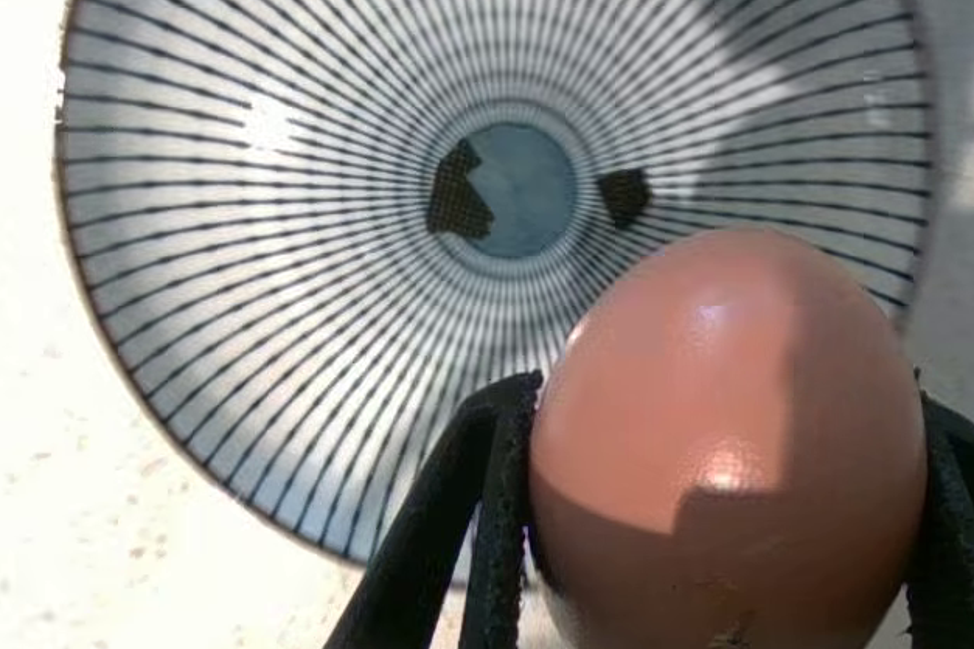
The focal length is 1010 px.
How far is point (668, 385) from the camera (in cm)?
9.3
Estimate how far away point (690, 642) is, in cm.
9.9
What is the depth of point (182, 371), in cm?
22.2
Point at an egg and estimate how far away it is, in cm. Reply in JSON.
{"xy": [727, 477], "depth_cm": 9.1}
